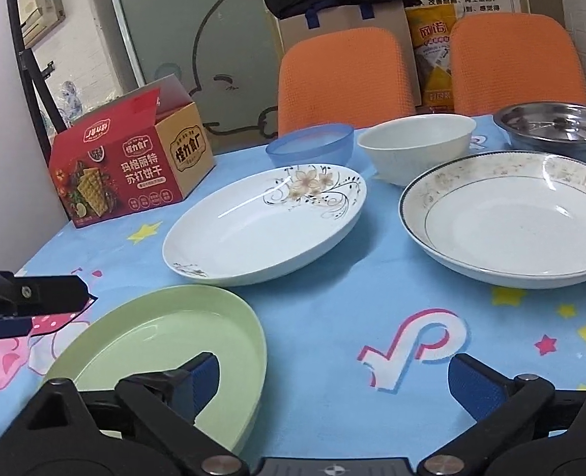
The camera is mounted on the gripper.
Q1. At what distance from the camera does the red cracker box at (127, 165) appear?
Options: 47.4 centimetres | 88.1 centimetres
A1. 47.4 centimetres

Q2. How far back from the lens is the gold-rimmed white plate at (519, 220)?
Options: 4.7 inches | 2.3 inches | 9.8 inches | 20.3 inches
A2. 9.8 inches

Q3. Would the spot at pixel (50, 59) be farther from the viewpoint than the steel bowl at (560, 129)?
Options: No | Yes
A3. Yes

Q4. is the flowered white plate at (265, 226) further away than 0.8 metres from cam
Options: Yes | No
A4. No

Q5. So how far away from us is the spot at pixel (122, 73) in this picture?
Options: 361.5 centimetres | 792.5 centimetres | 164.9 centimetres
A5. 164.9 centimetres

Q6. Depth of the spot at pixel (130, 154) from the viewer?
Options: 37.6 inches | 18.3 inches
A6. 18.3 inches

